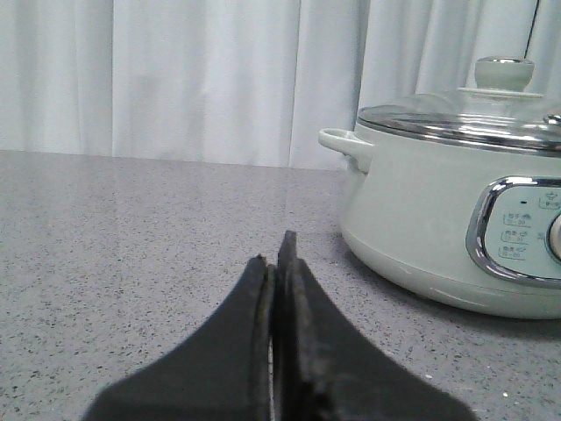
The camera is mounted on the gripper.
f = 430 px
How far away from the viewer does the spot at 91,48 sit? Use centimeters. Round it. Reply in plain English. The spot at 91,48 sits 71 centimeters from the camera.
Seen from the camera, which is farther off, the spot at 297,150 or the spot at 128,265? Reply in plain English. Between the spot at 297,150 and the spot at 128,265, the more distant from the lens is the spot at 297,150.
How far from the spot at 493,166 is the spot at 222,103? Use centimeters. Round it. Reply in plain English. The straight-line distance between the spot at 222,103 and the spot at 493,166 is 55 centimeters.
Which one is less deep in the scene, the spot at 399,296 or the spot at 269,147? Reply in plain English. The spot at 399,296 and the spot at 269,147 differ in depth, and the closer of them is the spot at 399,296.
